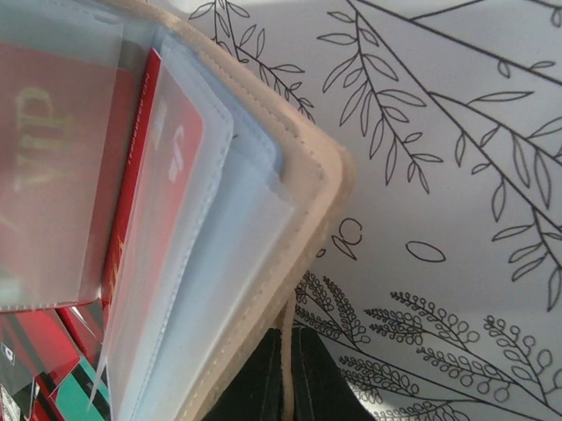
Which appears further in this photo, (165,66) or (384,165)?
(165,66)

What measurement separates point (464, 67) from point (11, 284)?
14.7cm

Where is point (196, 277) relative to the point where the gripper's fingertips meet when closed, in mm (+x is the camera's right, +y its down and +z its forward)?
(-27, -15, 15)

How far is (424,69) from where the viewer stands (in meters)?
0.070

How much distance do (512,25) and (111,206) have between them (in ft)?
0.399

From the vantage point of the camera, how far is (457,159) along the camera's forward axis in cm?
7.0

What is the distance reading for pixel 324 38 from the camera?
0.080m

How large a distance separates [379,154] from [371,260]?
23 mm

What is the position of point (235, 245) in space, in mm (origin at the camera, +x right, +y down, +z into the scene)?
(-13, 10, 106)

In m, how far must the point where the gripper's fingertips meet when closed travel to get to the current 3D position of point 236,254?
0.029

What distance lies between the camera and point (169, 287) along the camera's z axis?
113 millimetres

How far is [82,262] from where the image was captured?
138mm

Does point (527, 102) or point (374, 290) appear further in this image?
point (374, 290)

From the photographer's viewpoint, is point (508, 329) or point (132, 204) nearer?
point (508, 329)

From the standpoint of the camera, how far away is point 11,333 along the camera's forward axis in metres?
0.205

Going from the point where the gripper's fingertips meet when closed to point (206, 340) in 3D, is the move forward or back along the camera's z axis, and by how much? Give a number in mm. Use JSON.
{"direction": "forward", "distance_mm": 19}

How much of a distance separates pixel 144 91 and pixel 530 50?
0.315 feet

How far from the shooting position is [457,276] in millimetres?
74

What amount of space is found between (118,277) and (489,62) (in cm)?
12.4

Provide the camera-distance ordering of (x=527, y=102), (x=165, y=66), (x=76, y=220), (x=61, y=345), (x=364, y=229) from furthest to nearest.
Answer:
(x=61, y=345), (x=76, y=220), (x=165, y=66), (x=364, y=229), (x=527, y=102)

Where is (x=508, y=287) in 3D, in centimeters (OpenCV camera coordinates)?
(4.2, 1.4, 6.9)

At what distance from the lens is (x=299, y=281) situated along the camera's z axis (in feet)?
0.316

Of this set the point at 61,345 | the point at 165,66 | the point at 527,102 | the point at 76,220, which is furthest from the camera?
the point at 61,345

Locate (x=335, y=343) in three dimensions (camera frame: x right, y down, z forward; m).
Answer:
(0.014, 0.033, 0.093)

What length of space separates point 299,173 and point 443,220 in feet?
0.120

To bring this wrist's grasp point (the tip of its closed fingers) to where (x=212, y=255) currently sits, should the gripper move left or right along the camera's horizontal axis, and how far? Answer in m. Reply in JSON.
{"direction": "left", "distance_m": 0.022}

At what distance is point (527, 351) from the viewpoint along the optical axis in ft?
0.227
